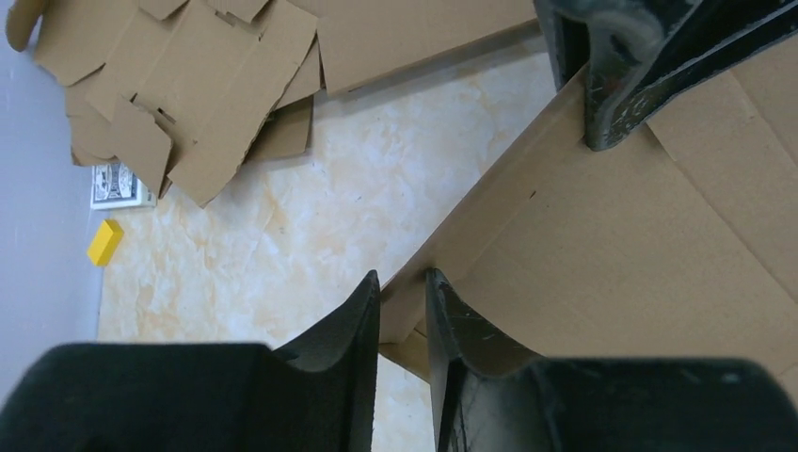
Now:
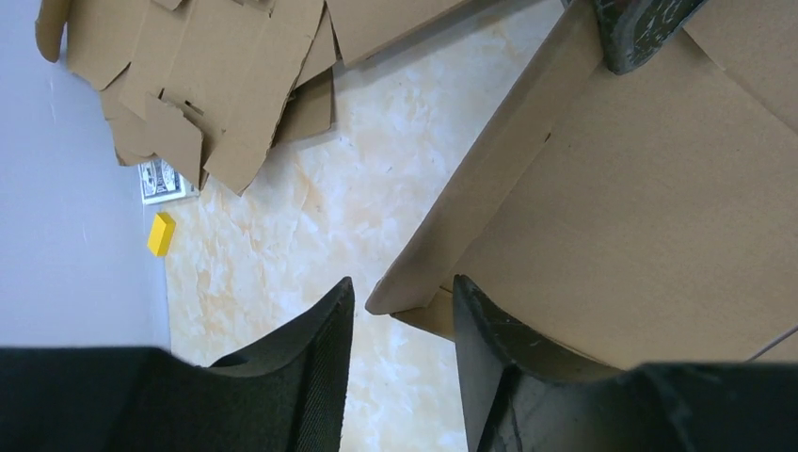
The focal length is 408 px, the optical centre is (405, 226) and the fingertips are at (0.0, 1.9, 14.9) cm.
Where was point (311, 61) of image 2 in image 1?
[294, 86]
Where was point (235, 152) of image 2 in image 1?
[204, 163]
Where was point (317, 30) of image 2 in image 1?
[305, 59]
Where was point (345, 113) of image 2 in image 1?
[321, 140]
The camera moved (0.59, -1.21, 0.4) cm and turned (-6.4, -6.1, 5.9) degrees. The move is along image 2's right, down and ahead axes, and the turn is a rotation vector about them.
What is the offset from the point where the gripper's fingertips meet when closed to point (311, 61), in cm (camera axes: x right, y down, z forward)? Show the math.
Match in image 1: (294, 86)
Lens distortion: small
Without the rotation = (294, 86) rotated by (6.4, 6.1, -5.9) degrees = (319, 48)
Shift in y = 48 - 61 = -13 px
Pixels from centre = 48 - 226 = -178 px
Depth = (focal length · move down - pixels from centre · move ahead) / shift = (408 · (-1.21) - (-178) · 0.4) / (-13) = (-493.68 - (-71.2)) / (-13) = -422.48 / (-13) = 32.5 cm
Right of the camera = (x - centre x) · depth / focal length = (311 - 405) · 32.5 / 408 = -7.5 cm
Down from the camera = (y - centre y) · depth / focal length = (61 - 226) · 32.5 / 408 = -13.1 cm
Offset = (right, down, depth) - fingertips = (-7.5, -13.1, 32.5) - (0.0, 1.9, 14.9) = (-7.5, -15.0, 17.6) cm
Would closing now pinch that exact spot? no
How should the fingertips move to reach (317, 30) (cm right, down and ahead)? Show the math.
Match in image 1: (305, 59)
Lens distortion: small
Without the rotation = (305, 59) rotated by (6.4, 6.1, -5.9) degrees = (327, 17)
Shift in y = 17 - 30 = -13 px
Pixels from centre = 17 - 226 = -209 px
Depth = (focal length · move down - pixels from centre · move ahead) / shift = (408 · (-1.21) - (-209) · 0.4) / (-13) = (-493.68 - (-83.6)) / (-13) = -410.08 / (-13) = 31.5 cm
Right of the camera = (x - centre x) · depth / focal length = (317 - 405) · 31.5 / 408 = -6.8 cm
Down from the camera = (y - centre y) · depth / focal length = (30 - 226) · 31.5 / 408 = -15.1 cm
Offset = (right, down, depth) - fingertips = (-6.8, -15.1, 31.5) - (0.0, 1.9, 14.9) = (-6.8, -17.0, 16.6) cm
Would closing now pinch that exact spot? no
